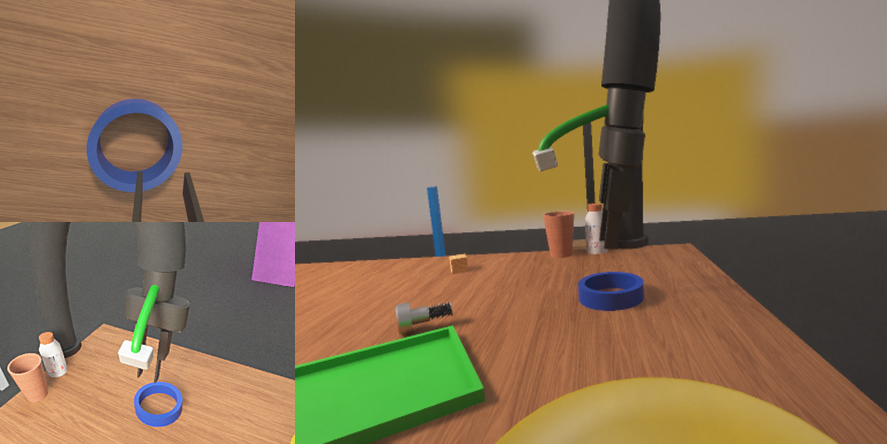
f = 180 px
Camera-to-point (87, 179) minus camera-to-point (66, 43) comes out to 3.4 cm.
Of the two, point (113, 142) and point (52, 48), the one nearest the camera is point (52, 48).
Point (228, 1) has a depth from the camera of 18.1 cm.
